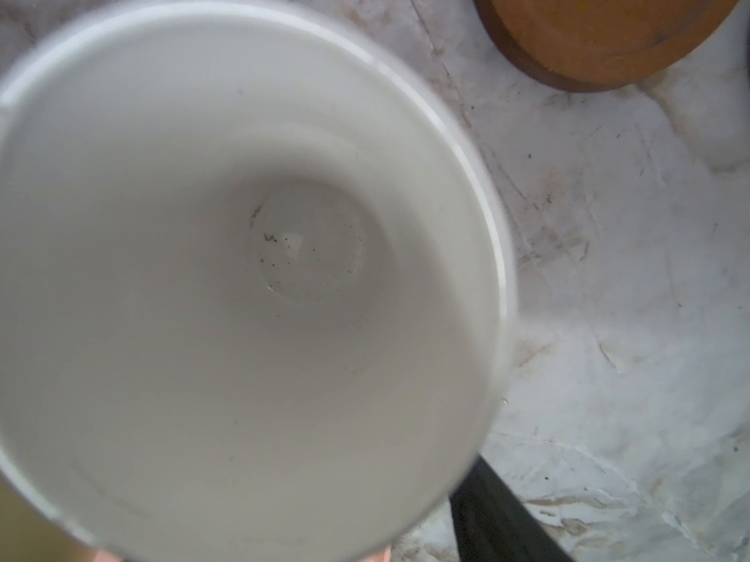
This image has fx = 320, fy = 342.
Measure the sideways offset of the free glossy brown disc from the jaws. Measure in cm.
right by 9.5
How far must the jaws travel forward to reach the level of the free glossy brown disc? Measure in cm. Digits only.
9.0
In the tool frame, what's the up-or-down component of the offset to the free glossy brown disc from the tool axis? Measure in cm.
up by 10.7
